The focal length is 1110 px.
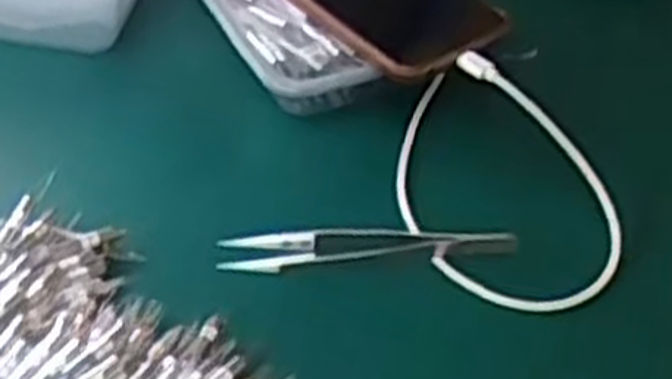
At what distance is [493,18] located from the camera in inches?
21.94

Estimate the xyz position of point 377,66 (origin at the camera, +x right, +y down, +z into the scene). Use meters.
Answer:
(0.020, -0.059, 0.532)

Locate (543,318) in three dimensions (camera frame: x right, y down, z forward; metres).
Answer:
(0.087, 0.053, 0.474)

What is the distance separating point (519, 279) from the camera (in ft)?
1.584

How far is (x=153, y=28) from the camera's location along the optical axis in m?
0.590

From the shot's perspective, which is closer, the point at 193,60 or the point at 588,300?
the point at 588,300

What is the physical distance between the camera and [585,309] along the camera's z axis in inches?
18.80

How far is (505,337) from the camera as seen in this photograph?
463 mm

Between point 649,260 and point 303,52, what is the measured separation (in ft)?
0.628

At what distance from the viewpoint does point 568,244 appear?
0.493 meters

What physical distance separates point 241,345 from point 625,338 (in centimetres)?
15.8

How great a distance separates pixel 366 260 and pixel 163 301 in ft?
0.287

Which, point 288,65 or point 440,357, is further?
point 288,65

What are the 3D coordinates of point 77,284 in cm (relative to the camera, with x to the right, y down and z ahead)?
(-10.4, 3.8, 45.5)

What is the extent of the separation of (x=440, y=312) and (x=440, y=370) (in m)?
0.029

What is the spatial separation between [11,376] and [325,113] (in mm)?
214

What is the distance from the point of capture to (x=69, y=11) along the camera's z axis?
56.2 centimetres

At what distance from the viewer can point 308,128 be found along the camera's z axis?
1.815ft

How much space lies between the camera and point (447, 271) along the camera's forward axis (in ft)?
1.584

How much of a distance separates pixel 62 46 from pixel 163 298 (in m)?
0.184
